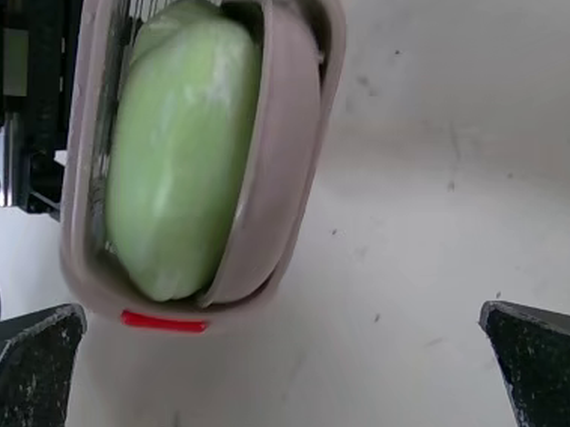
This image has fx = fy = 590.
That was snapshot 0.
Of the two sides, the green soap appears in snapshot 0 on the left.
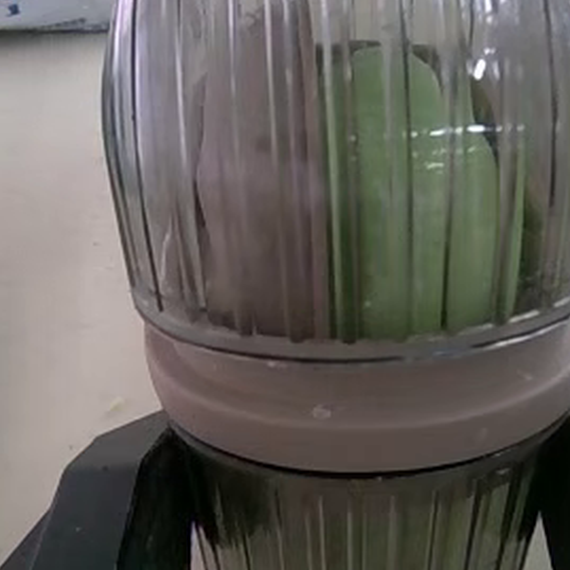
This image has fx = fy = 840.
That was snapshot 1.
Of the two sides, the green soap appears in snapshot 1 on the right.
